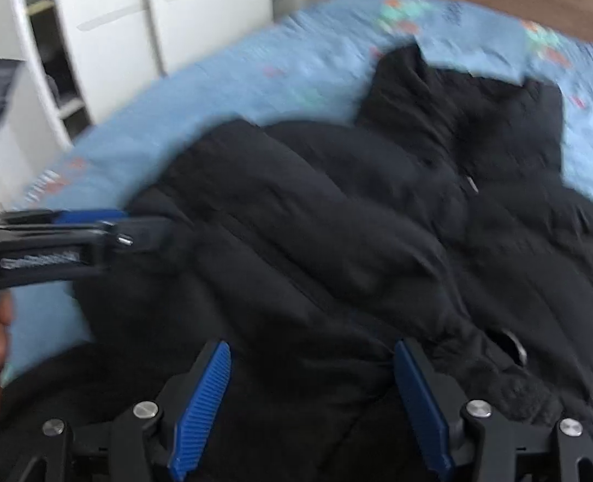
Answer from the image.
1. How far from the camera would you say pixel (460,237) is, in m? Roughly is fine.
About 0.25 m.
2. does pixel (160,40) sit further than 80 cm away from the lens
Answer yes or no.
Yes.
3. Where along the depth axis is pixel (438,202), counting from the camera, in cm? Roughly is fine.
About 27 cm.
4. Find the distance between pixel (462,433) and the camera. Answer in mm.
About 63 mm.
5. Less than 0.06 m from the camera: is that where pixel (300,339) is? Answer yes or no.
No.
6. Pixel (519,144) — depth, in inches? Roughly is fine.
About 12 in.
